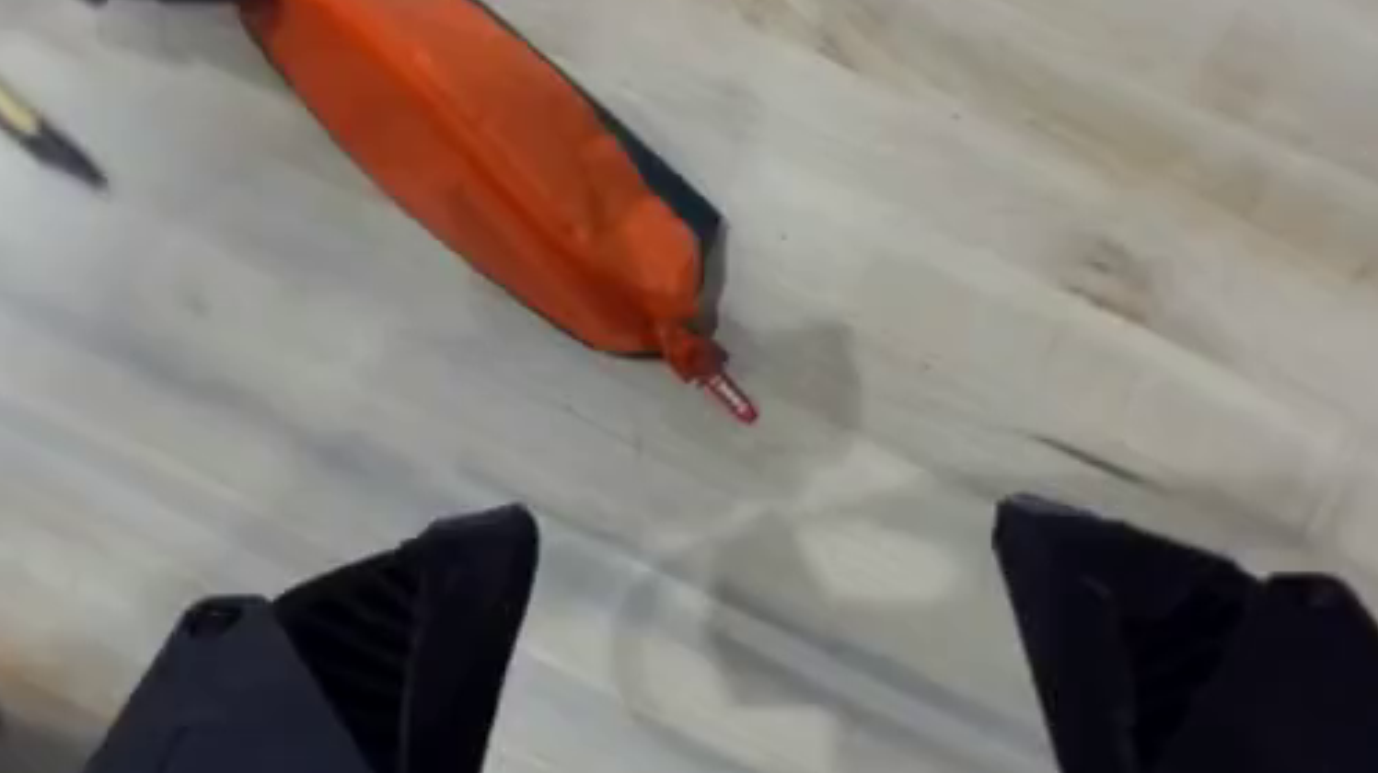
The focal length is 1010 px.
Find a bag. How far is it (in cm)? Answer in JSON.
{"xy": [487, 155], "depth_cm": 34.1}
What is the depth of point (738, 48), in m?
0.425
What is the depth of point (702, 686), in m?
0.430
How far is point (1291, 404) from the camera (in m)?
0.414
